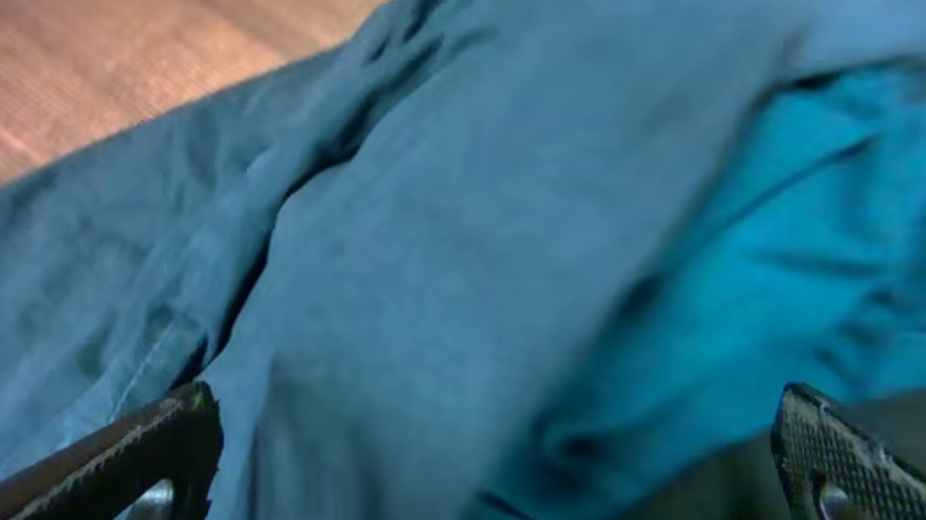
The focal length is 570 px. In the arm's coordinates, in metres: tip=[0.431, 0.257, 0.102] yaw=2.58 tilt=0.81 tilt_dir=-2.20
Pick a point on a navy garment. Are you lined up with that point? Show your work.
Navy garment: pixel (413, 240)
Going straight down, the gripper lands at: (476, 414)
Offset right in the picture ≈ -0.019 m
Offset up in the picture ≈ 0.042 m
Picture right, in the arm's axes = (cos(yaw), sin(yaw)) = (cos(2.58), sin(2.58)) = (-0.846, 0.533)
Picture up, in the arm's axes = (-sin(yaw), cos(yaw)) = (-0.533, -0.846)
Move = offset right × picture right + offset up × picture up = -0.019 × (-0.846, 0.533) + 0.042 × (-0.533, -0.846) = (-0.006, -0.046) m
Goal = tip + move = (0.431, 0.257) + (-0.006, -0.046) = (0.425, 0.211) m
Distance to move = √((-0.006)² + (-0.046)²) = 0.046 m
Lined up (within 0.02 m)? 0.046 ≥ 0.02, so no
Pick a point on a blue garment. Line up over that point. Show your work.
Blue garment: pixel (828, 286)
Going straight down, the gripper lands at: (476, 414)
Offset right in the picture ≈ 0.086 m
Offset up in the picture ≈ 0.030 m
Picture right, in the arm's axes = (cos(yaw), sin(yaw)) = (cos(2.58), sin(2.58)) = (-0.846, 0.533)
Picture up, in the arm's axes = (-sin(yaw), cos(yaw)) = (-0.533, -0.846)
Move = offset right × picture right + offset up × picture up = 0.086 × (-0.846, 0.533) + 0.030 × (-0.533, -0.846) = (-0.089, 0.020) m
Goal = tip + move = (0.431, 0.257) + (-0.089, 0.020) = (0.342, 0.277) m
Distance to move = √((-0.089)² + 0.020²) = 0.091 m
Lined up to begin with (within 0.02 m)? 0.091 ≥ 0.02, so no
